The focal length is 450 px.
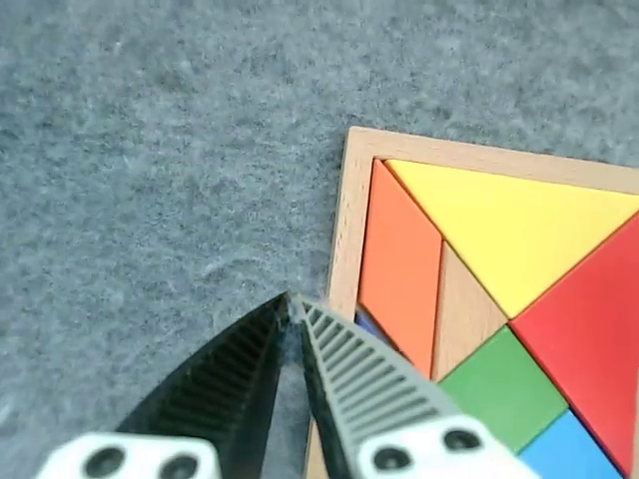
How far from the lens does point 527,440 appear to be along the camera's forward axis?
150mm

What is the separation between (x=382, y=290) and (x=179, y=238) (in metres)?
0.07

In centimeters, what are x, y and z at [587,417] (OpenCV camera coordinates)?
(9.1, 6.0, 15.3)

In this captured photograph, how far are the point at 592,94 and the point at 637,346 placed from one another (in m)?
0.09

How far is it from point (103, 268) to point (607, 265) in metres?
0.17

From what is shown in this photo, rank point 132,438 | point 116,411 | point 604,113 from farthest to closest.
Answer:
point 604,113, point 116,411, point 132,438

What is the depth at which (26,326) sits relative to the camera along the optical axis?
14.7 cm

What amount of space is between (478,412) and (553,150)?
9.9 cm

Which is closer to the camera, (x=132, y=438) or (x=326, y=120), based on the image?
(x=132, y=438)

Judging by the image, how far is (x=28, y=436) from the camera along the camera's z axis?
14.5 cm

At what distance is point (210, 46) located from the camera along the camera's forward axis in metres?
0.16

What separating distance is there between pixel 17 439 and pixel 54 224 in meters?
0.07

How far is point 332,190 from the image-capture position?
0.527ft

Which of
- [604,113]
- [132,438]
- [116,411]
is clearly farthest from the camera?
[604,113]

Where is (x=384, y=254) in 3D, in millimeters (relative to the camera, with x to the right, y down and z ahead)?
(22, 5, 151)

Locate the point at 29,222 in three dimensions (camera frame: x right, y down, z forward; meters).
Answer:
(-0.096, -0.006, 0.150)

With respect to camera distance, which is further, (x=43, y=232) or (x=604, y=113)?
(x=604, y=113)

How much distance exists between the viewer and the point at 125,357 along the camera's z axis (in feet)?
0.49

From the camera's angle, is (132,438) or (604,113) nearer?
(132,438)

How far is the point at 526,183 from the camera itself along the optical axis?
0.16 metres

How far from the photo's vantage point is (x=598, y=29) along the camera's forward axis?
0.17 m

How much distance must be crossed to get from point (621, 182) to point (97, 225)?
0.603 ft

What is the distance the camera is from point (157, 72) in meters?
0.16
